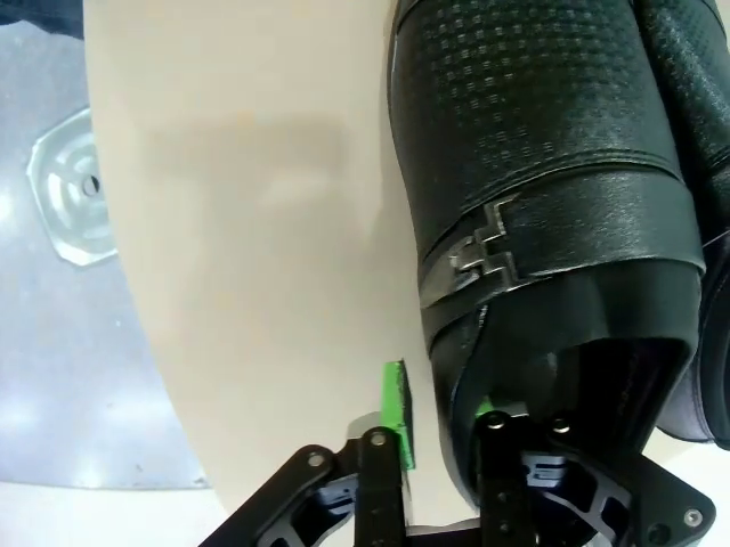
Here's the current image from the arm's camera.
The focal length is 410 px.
Which is further off, point (130, 452) or point (513, 341)? Answer: point (130, 452)
Estimate the camera's range to point (619, 248). Answer: 0.087 m
camera distance: point (390, 65) less than point (318, 226)? Answer: yes
Taking 0.1 m as the threshold, is point (305, 198) beyond it from the camera? Answer: yes
If I'm looking through this camera, how far away is point (365, 79)? Answer: 0.142 m
Point (365, 79) from point (318, 226), distance? Answer: 0.061 m
Compute the norm of the vector from point (619, 248) to point (390, 65). Answer: 0.104 m
